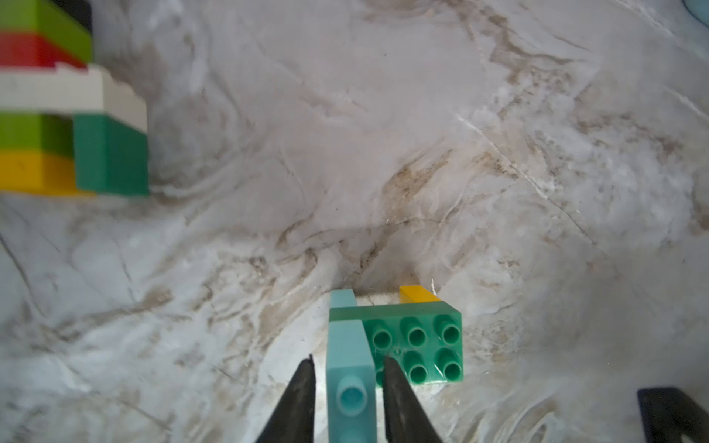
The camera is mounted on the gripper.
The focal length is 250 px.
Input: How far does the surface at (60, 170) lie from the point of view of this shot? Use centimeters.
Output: That's 13.9 centimeters.
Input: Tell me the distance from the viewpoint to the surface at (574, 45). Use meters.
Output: Roughly 0.183 meters.
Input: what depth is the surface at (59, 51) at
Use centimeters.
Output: Around 14.5 centimeters.
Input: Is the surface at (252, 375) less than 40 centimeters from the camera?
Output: Yep
